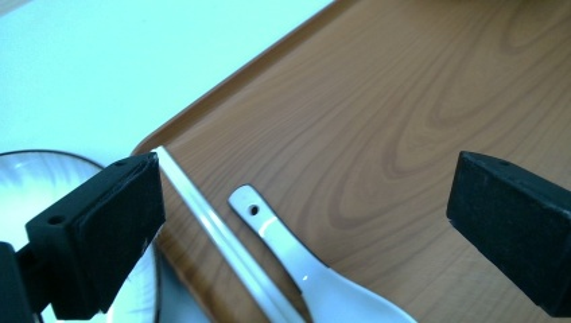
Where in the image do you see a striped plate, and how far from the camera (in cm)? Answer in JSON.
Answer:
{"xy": [26, 182], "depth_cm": 17.0}

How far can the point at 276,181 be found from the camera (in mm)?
179

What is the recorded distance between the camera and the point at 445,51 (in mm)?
216

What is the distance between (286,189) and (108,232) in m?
0.12

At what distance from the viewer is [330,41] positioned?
0.750 feet

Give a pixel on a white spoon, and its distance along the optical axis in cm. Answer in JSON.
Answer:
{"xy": [317, 283], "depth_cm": 14.3}

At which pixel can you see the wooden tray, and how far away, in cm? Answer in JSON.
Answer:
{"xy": [404, 101], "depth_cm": 19.8}

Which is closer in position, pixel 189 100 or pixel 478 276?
pixel 478 276

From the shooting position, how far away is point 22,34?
26.0 centimetres

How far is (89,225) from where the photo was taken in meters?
0.06

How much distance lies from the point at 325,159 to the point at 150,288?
4.60 inches

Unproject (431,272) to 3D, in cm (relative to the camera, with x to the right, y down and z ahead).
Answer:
(7.6, 5.8, 15.1)

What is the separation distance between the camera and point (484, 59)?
211mm

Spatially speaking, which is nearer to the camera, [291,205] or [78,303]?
[78,303]

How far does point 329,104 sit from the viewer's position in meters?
0.20

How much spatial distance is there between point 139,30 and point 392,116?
0.22 metres

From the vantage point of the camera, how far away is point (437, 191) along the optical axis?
170 mm

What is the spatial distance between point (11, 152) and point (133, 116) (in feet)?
0.23

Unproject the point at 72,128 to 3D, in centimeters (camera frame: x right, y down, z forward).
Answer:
(-15.6, -2.4, 21.2)

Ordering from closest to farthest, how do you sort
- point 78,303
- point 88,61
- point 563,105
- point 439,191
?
point 78,303, point 439,191, point 563,105, point 88,61
